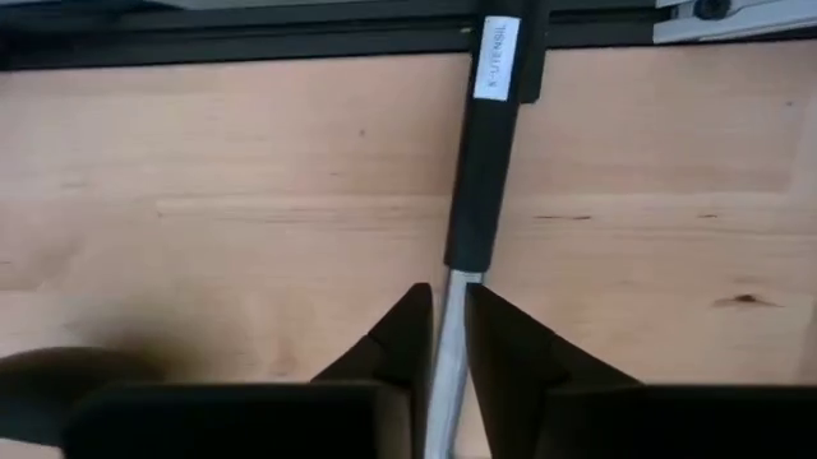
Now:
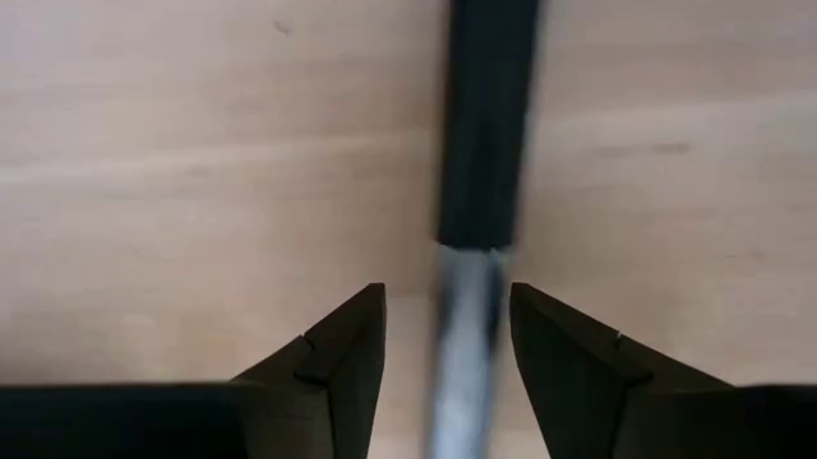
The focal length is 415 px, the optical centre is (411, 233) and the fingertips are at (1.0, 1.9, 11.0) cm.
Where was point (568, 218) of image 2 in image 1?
[519, 253]
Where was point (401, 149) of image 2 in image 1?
[425, 207]
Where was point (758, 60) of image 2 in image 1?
[633, 174]
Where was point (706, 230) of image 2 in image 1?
[600, 266]
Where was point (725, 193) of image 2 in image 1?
[611, 246]
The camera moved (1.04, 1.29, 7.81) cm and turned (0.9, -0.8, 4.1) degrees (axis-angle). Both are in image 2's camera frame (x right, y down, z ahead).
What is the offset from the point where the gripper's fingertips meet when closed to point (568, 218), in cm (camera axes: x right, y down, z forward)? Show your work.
Match in image 1: (519, 253)
Lens distortion: small
Without the rotation = (519, 253) rotated by (-0.9, 0.8, -4.1) degrees = (527, 252)
Parallax in x = 527 - 568 = -41 px
Pixels from centre = 527 - 411 = 116 px
Depth = (focal length * move right - pixels from centre * move ahead) / parallax = (415 * 1.04 - 116 * 7.81) / (-41) = (431.6 - 905.96) / (-41) = -474.36 / (-41) = 11.6 cm
Right of the camera = (x - centre x) * depth / focal length = (568 - 411) * 11.6 / 415 = 4.4 cm
Down from the camera = (y - centre y) * depth / focal length = (218 - 233) * 11.6 / 415 = -0.4 cm
Offset = (right, down, depth) - fingertips = (4.4, -0.4, 11.6) - (1.0, 1.9, 11.0) = (3.4, -2.3, 0.6) cm
Between the fingers? no
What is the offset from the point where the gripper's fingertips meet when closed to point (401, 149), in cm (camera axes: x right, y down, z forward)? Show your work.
Match in image 1: (425, 207)
Lens distortion: small
Without the rotation = (425, 207) rotated by (-0.9, 0.8, -4.1) degrees = (429, 212)
Parallax in y = 212 - 149 = 63 px
Pixels from centre = 212 - 233 = -21 px
Depth = (focal length * move down - pixels from centre * move ahead) / parallax = (415 * 1.29 - (-21) * 7.81) / 63 = (535.35 - (-164.01)) / 63 = 699.36 / 63 = 11.1 cm
Right of the camera = (x - centre x) * depth / focal length = (401 - 411) * 11.1 / 415 = -0.3 cm
Down from the camera = (y - centre y) * depth / focal length = (149 - 233) * 11.1 / 415 = -2.2 cm
Offset = (right, down, depth) - fingertips = (-0.3, -2.2, 11.1) - (1.0, 1.9, 11.0) = (-1.3, -4.1, 0.1) cm
Between the fingers? no
